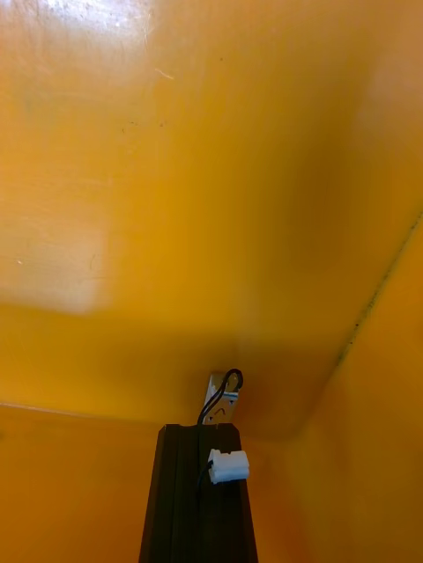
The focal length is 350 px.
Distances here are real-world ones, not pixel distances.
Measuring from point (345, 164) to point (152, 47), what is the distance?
6.0 cm

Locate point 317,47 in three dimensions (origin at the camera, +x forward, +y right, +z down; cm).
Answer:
(8.4, 2.8, -5.6)

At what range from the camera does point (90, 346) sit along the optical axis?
12.6cm

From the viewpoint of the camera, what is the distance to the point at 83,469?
12.9 centimetres

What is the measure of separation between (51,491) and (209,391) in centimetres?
6.5

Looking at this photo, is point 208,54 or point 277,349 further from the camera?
point 277,349

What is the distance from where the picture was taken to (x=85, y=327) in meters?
0.12

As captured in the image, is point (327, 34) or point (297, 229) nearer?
point (327, 34)

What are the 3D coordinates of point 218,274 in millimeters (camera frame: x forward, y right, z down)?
(113, 5, 0)

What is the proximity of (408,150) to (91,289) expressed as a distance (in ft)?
0.34

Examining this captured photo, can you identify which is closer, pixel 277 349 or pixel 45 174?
pixel 45 174

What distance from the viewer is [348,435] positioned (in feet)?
0.41

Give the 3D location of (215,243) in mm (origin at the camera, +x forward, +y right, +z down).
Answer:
(108, 4, -9)

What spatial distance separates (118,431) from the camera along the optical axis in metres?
0.14

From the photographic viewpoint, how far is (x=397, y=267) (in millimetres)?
113

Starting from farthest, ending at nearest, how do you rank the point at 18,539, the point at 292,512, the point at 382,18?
the point at 292,512 > the point at 18,539 > the point at 382,18

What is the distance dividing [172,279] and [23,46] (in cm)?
7.3

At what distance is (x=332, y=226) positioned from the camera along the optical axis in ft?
0.35

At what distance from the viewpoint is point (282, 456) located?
152 mm

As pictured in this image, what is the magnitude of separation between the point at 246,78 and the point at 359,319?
89 mm

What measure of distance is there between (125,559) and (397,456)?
0.09m

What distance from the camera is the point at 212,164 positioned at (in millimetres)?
96

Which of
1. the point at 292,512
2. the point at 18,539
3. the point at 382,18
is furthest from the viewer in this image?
the point at 292,512
